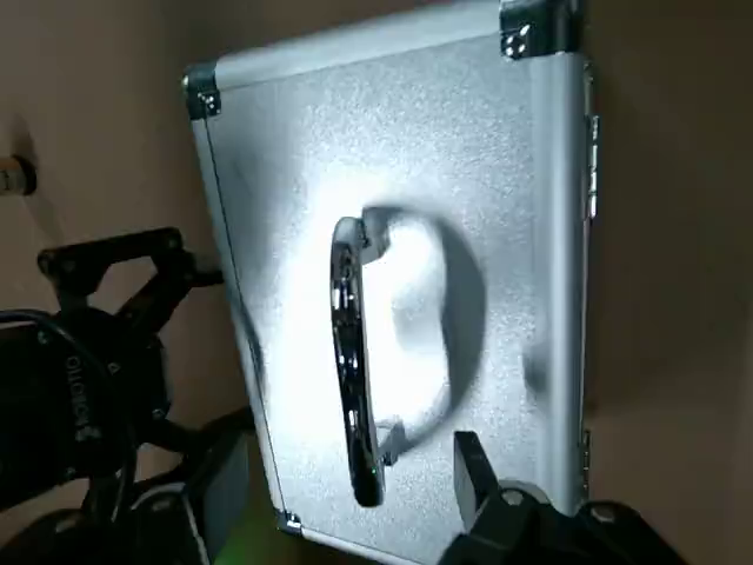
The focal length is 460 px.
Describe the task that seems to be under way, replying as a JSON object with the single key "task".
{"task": "reaching for a silver case with robot grippers, probably to grasp or move it"}
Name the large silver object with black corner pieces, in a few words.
a hard-sided metal case
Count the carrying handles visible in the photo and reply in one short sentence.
There is one carrying handle.
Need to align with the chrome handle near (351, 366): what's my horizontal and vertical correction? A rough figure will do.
Left: 0 centimetres, up: 3 centimetres.
